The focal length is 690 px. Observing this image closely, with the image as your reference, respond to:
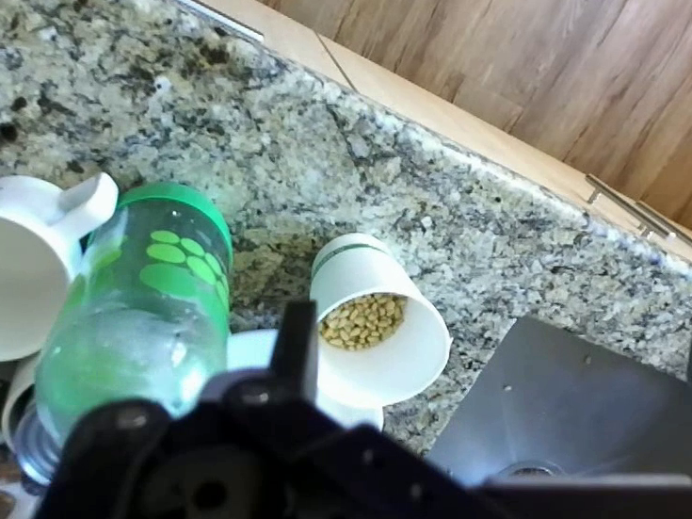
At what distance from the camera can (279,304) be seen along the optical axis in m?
0.522

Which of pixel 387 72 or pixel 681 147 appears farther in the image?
pixel 681 147

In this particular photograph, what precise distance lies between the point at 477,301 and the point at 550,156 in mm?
1012

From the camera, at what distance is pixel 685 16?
4.546 feet

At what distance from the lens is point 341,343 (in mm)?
480

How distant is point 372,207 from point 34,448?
0.263m

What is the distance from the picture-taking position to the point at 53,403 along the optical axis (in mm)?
299

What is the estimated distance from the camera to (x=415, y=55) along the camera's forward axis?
4.365 ft

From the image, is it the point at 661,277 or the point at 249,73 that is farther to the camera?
the point at 661,277

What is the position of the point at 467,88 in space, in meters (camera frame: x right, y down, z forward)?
(0.244, -0.345, 1.374)

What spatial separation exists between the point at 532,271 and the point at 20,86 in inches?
15.10

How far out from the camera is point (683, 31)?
1399mm

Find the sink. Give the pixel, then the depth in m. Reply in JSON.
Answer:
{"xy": [583, 417], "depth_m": 0.826}

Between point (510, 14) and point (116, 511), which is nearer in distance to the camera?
point (116, 511)

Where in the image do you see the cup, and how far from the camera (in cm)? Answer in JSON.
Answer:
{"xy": [353, 280], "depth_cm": 42.2}

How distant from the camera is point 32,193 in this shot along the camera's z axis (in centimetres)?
42.4

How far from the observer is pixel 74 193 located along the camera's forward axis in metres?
0.438

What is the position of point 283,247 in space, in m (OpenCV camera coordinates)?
(-0.045, -0.009, 0.503)

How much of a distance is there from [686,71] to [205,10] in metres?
1.297
